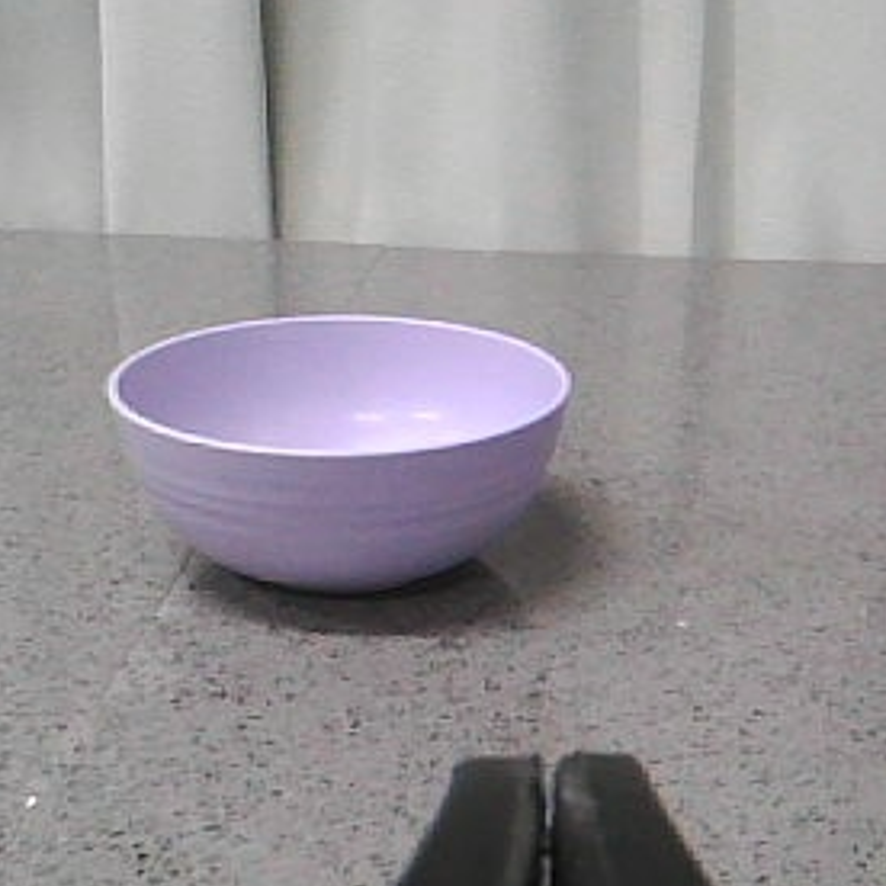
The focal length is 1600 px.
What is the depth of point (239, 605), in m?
0.45
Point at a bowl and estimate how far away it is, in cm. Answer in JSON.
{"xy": [451, 406], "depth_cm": 51.7}
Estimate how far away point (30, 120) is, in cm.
88.7
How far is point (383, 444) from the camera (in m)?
0.52
